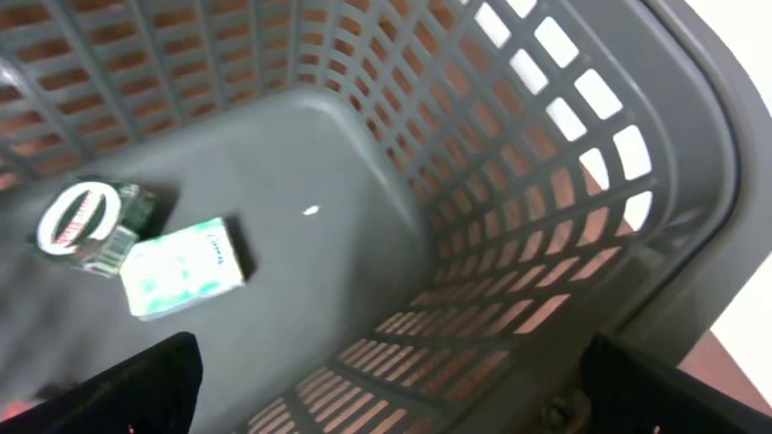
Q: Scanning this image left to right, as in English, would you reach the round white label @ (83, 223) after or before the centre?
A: before
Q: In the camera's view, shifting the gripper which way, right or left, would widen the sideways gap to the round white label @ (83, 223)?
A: right
